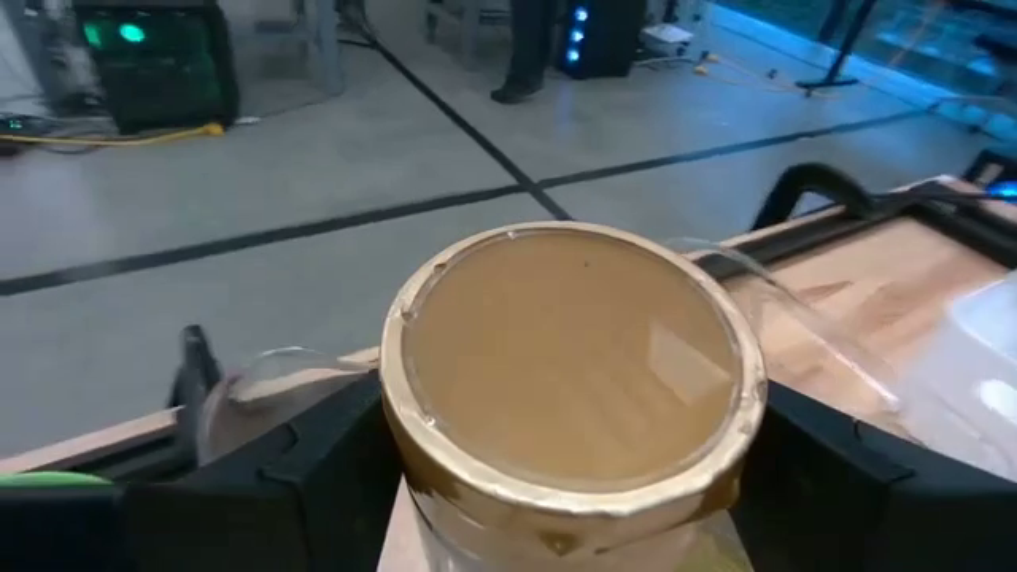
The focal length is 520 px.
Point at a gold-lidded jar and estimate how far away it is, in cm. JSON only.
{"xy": [574, 375], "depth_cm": 10.1}
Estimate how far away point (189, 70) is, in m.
2.203
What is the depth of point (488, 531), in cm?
7.4
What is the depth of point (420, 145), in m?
2.505
